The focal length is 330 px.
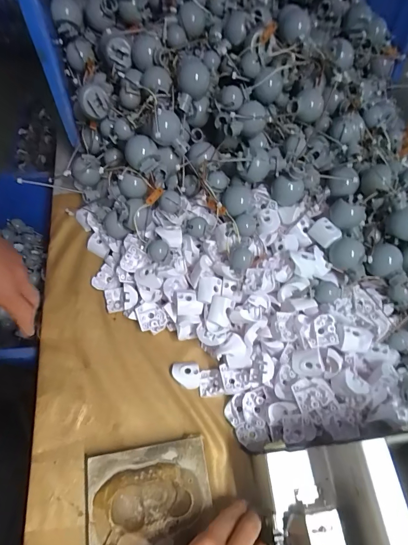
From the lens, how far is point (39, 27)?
44.0cm

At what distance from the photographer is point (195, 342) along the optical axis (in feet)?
1.338

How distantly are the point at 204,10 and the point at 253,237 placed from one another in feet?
1.171

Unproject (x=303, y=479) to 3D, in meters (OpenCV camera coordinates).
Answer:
(0.086, 0.180, 0.271)

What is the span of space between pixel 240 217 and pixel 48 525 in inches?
14.70

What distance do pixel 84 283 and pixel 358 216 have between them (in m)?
0.352

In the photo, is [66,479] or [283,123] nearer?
[66,479]

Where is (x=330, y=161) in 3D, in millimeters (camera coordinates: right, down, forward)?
(157, -135, 424)

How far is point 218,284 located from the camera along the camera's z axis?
1.246 ft

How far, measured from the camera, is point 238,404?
366mm

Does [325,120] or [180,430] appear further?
[325,120]

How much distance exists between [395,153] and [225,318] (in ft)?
1.078

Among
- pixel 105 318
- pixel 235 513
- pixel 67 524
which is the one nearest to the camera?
pixel 235 513

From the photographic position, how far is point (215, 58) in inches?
18.82

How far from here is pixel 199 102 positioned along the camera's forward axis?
17.50 inches

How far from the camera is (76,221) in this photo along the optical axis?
1.653 feet

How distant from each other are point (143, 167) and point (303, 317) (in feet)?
0.827

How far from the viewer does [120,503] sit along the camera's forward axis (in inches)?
12.02

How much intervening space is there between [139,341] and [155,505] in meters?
0.176

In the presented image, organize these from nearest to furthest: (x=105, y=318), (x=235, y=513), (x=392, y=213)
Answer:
(x=235, y=513) → (x=392, y=213) → (x=105, y=318)

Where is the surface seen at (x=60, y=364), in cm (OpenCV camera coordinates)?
(-17.2, 11.3, 39.6)

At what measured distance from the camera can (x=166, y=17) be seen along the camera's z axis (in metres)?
0.489
